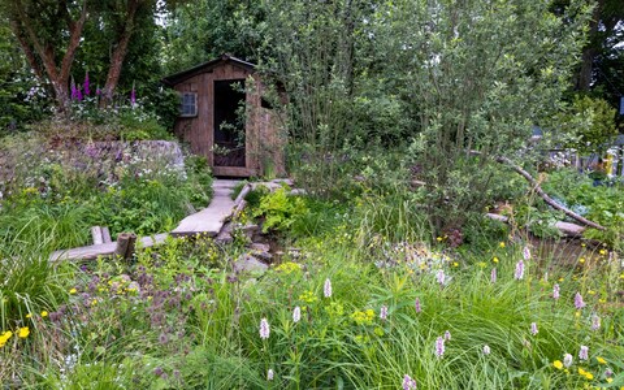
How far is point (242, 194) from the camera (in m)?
6.09
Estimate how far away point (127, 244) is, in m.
3.25
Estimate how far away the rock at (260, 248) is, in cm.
433.6
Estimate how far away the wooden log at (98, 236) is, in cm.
395.1
